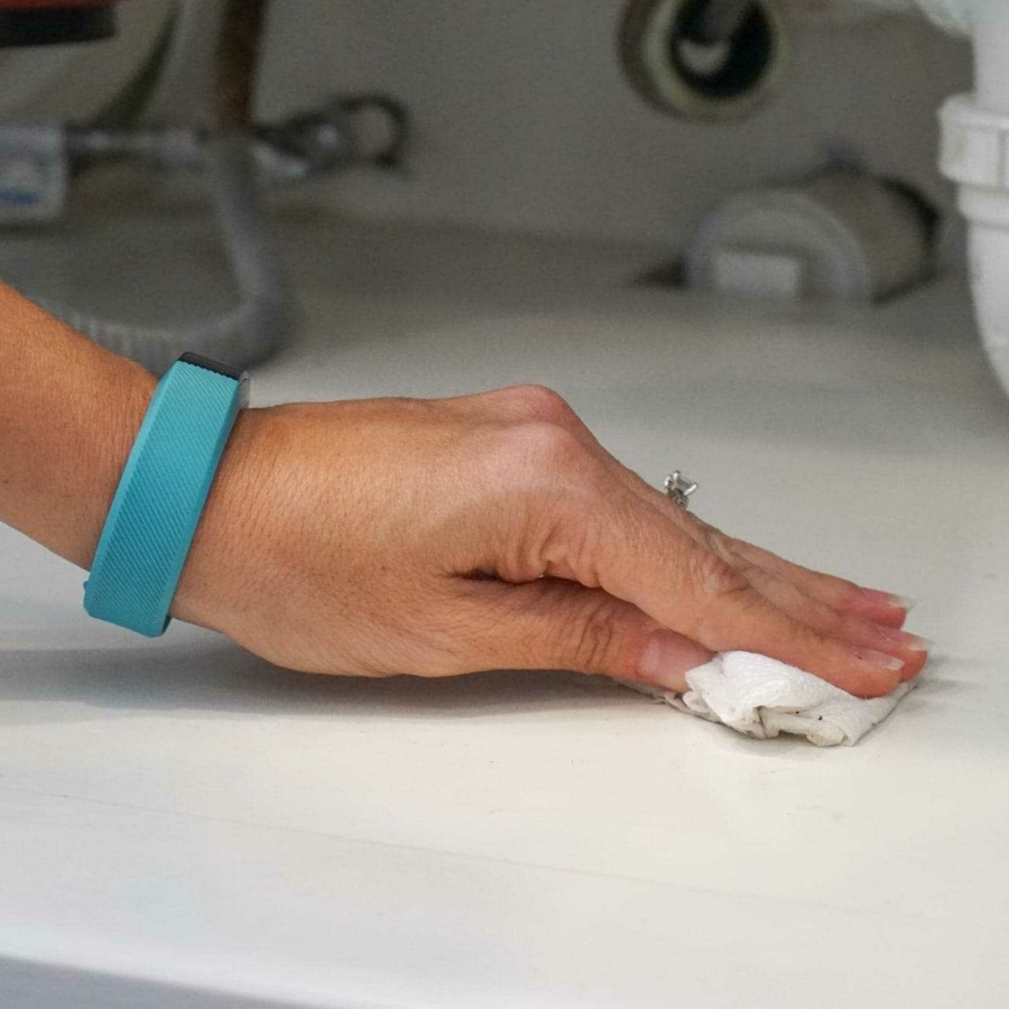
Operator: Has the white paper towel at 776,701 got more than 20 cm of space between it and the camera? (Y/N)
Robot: Y
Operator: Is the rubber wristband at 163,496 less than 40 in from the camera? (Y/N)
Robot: Y
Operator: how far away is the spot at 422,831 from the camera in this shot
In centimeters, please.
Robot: The spot at 422,831 sits about 47 cm away.
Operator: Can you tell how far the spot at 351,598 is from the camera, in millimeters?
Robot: It's roughly 506 mm from the lens.
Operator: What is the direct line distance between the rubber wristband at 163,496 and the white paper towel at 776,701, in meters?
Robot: Looks like 0.14 m.
